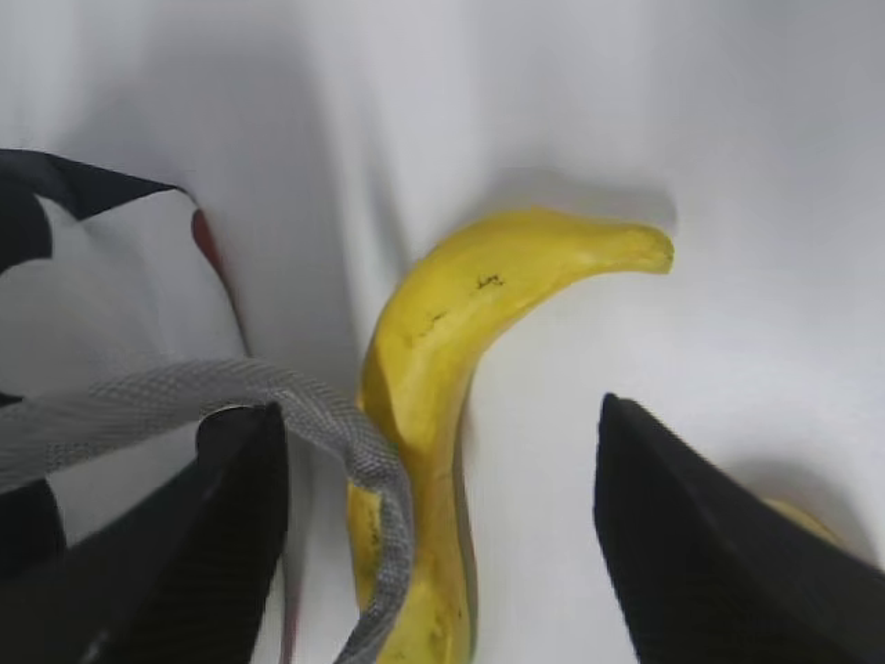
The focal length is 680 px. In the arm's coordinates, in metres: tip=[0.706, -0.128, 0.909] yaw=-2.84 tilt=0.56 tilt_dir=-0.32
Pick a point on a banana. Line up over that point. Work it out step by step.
Banana: at (463, 325)
Where the gripper would land: (593, 344)
Offset right in the image ≈ -0.033 m
Offset up in the image ≈ 0.009 m
Image right, in the arm's axes = (cos(yaw), sin(yaw)) = (cos(-2.84), sin(-2.84)) = (-0.955, -0.297)
Image up, in the arm's axes = (-sin(yaw), cos(yaw)) = (0.297, -0.955)
Move = offset right × image right + offset up × image up = -0.033 × (-0.955, -0.297) + 0.009 × (0.297, -0.955) = (0.034, 0.001) m
Goal = tip + move = (0.706, -0.128) + (0.034, 0.001) = (0.740, -0.127) m
Length of the move = √(0.034² + 0.001²) = 0.034 m
Lined up already (within 0.02 m)? 0.034 ≥ 0.02, so no
